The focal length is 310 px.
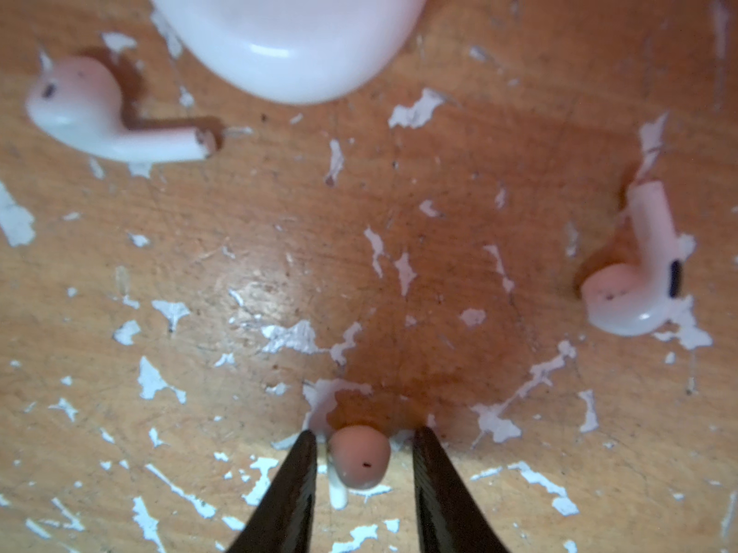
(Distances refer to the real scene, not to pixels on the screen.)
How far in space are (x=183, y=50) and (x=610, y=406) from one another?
13.9 cm

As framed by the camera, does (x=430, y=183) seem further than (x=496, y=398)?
No

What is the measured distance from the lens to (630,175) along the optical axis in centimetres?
7.1

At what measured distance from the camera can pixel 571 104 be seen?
0.217 feet

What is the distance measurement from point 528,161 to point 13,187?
0.123 m

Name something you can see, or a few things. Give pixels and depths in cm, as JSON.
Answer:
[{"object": "white earbud", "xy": [360, 462], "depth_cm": 8.7}]

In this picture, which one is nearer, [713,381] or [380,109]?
[380,109]

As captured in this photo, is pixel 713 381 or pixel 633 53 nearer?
pixel 633 53

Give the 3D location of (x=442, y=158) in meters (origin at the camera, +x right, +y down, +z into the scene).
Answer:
(0.017, -0.025, 0.070)

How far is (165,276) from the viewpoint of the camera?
0.266 feet

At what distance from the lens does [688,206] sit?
0.073 m

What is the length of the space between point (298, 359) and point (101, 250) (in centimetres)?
5.7

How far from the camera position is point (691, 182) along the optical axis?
7.1 cm

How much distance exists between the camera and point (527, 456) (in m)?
0.100

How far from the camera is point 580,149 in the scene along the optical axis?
6.9 cm

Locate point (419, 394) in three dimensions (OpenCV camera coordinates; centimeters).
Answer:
(1.5, 3.3, 9.3)

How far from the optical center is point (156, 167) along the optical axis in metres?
0.072

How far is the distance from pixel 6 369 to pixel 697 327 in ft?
0.646
